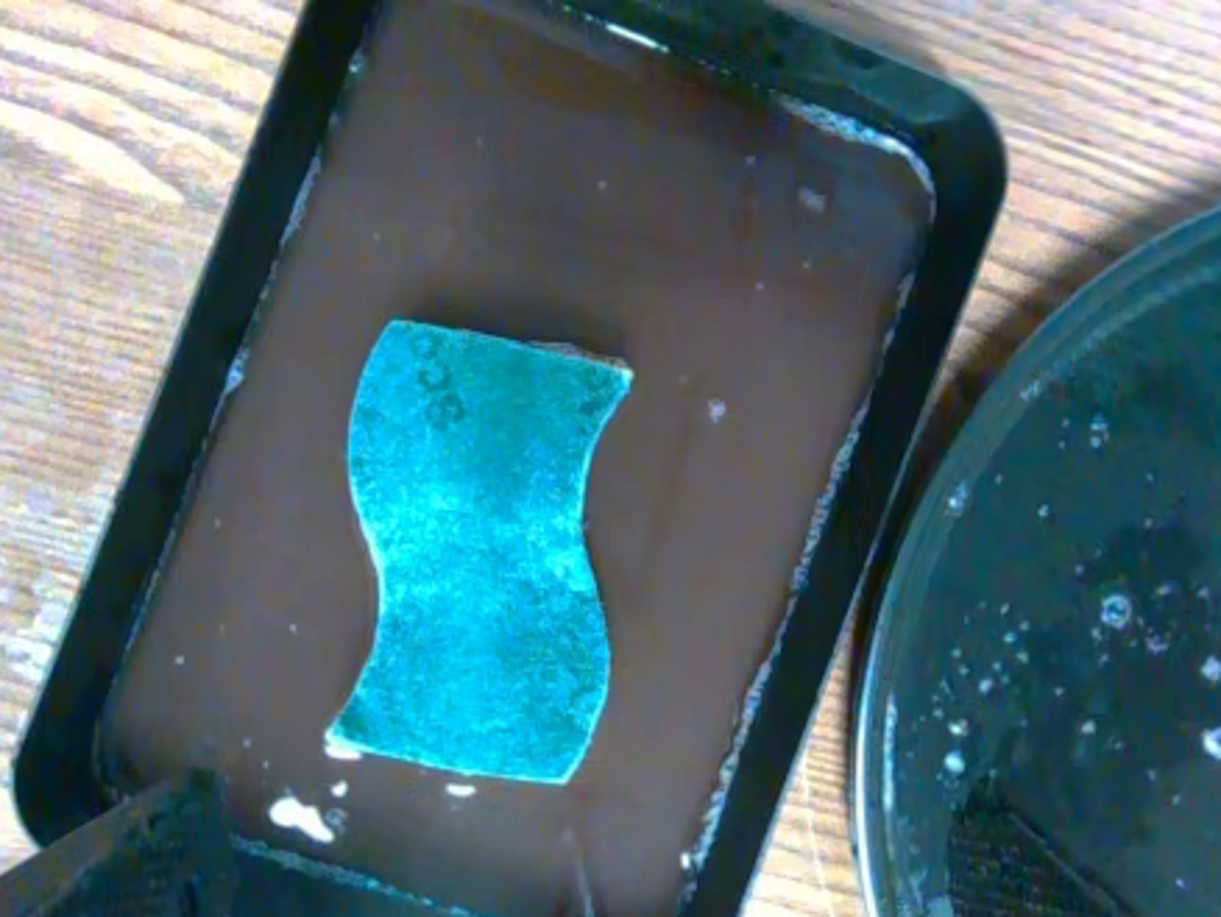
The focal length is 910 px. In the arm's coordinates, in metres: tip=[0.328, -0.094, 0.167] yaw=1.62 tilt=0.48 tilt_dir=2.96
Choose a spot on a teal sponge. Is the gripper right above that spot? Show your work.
Teal sponge: at (489, 558)
Where the gripper would land: (522, 624)
Error right in the picture: about -0.010 m
Error up in the picture: about 0.020 m
Picture right, in the arm's axes = (cos(yaw), sin(yaw)) = (cos(1.62), sin(1.62)) = (-0.049, 0.999)
Picture up, in the arm's axes = (-sin(yaw), cos(yaw)) = (-0.999, -0.049)
Move = error right * picture right + error up * picture up = -0.010 * (-0.049, 0.999) + 0.020 * (-0.999, -0.049) = (-0.019, -0.011) m
Goal = tip + move = (0.328, -0.094) + (-0.019, -0.011) = (0.309, -0.105) m
Length of the move = sqrt((-0.019)^2 + (-0.011)^2) = 0.022 m
Lined up (within 0.02 m)? 0.022 >= 0.02, so no
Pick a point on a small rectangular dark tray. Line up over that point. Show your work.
Small rectangular dark tray: at (812, 333)
Where the gripper would land: (522, 624)
Error right in the picture: about 0.085 m
Error up in the picture: about 0.087 m
Picture right, in the arm's axes = (cos(yaw), sin(yaw)) = (cos(1.62), sin(1.62)) = (-0.049, 0.999)
Picture up, in the arm's axes = (-sin(yaw), cos(yaw)) = (-0.999, -0.049)
Move = error right * picture right + error up * picture up = 0.085 * (-0.049, 0.999) + 0.087 * (-0.999, -0.049) = (-0.091, 0.081) m
Goal = tip + move = (0.328, -0.094) + (-0.091, 0.081) = (0.237, -0.013) m
Length of the move = sqrt((-0.091)^2 + 0.081^2) = 0.122 m
Already lined up (within 0.02 m)? 0.122 >= 0.02, so no
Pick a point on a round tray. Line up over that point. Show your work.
Round tray: at (1169, 614)
Where the gripper would land: (522, 624)
Error right in the picture: about 0.203 m
Error up in the picture: about 0.002 m
Picture right, in the arm's axes = (cos(yaw), sin(yaw)) = (cos(1.62), sin(1.62)) = (-0.049, 0.999)
Picture up, in the arm's axes = (-sin(yaw), cos(yaw)) = (-0.999, -0.049)
Move = error right * picture right + error up * picture up = 0.203 * (-0.049, 0.999) + 0.002 * (-0.999, -0.049) = (-0.012, 0.203) m
Goal = tip + move = (0.328, -0.094) + (-0.012, 0.203) = (0.316, 0.109) m
Length of the move = sqrt((-0.012)^2 + 0.203^2) = 0.203 m
Already lined up (within 0.02 m)? 0.203 >= 0.02, so no
